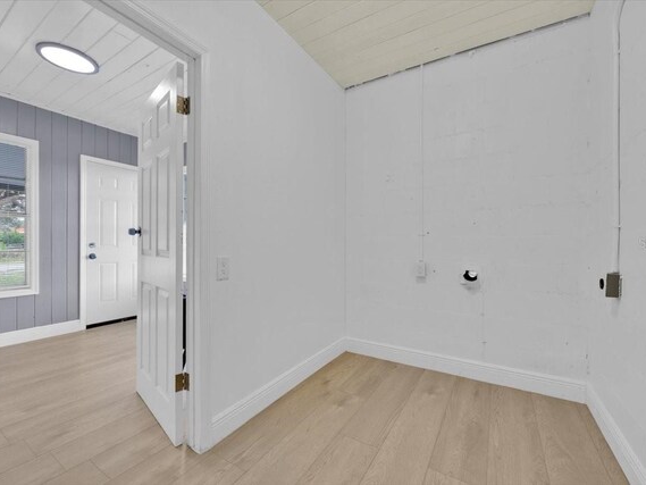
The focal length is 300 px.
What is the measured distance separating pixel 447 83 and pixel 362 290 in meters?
1.84

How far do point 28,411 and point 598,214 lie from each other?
364cm

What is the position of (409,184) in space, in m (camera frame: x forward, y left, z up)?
(2.46, -0.73, 0.48)

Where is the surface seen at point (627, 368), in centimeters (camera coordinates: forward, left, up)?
(132, -141, -58)

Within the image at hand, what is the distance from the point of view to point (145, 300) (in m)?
1.95

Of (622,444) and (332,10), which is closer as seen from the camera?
(622,444)

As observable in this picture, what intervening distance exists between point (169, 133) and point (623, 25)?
2.33m

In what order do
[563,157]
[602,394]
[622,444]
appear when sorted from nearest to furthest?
[622,444] < [602,394] < [563,157]

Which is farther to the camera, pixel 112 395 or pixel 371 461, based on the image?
pixel 112 395

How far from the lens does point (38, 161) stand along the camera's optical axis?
3324 mm

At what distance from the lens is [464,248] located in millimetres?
2225

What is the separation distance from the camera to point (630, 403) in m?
1.28

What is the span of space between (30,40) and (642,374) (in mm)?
4141

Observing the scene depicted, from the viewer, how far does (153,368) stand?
71.1 inches

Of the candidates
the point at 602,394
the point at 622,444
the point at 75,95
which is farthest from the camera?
the point at 75,95

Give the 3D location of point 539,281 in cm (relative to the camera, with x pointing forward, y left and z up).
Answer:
(198, -149, -26)

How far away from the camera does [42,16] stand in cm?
200

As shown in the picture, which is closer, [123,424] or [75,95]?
[123,424]

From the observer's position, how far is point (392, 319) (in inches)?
101

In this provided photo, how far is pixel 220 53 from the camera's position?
1605 millimetres

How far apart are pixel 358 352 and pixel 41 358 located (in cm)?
284

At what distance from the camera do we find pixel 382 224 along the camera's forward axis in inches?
103

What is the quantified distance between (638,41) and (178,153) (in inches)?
85.3
